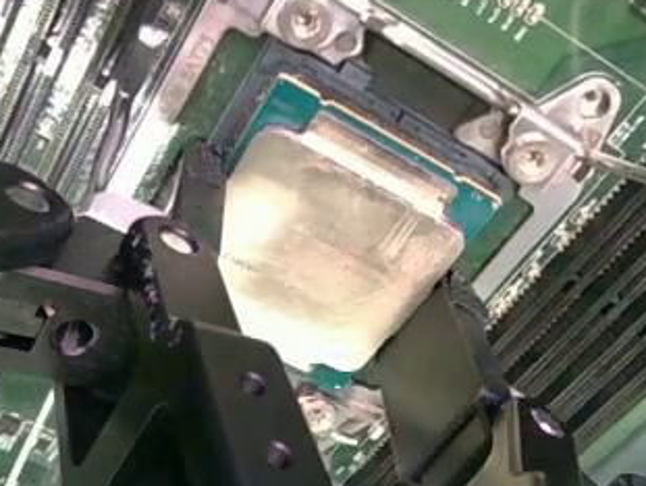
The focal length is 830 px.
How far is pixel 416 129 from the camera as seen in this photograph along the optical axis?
14.5 cm

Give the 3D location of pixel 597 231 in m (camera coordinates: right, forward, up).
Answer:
(0.052, 0.160, 0.002)

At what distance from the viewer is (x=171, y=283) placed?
0.101 metres

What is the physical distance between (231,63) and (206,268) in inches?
1.81

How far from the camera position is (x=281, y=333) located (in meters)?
0.154

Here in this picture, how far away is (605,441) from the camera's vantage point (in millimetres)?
187

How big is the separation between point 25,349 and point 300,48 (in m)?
0.068

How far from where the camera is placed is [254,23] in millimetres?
137

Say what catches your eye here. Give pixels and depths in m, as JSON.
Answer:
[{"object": "cpu", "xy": [331, 233], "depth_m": 0.143}]

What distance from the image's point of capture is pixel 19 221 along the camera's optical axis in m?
0.097

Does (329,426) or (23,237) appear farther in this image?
(329,426)

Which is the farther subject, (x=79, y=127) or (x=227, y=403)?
(x=79, y=127)

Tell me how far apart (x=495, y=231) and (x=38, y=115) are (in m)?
0.086

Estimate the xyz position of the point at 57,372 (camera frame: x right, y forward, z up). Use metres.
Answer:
(-0.033, 0.100, -0.016)

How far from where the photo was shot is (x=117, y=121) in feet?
0.475

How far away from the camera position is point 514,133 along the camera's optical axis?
0.473 feet

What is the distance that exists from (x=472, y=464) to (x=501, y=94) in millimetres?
62

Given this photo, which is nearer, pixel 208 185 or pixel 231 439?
pixel 231 439
